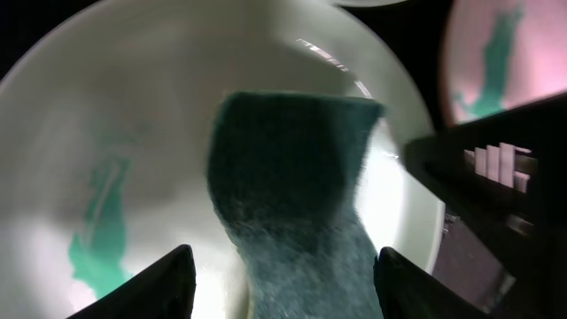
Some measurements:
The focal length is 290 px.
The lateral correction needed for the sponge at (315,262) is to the right.
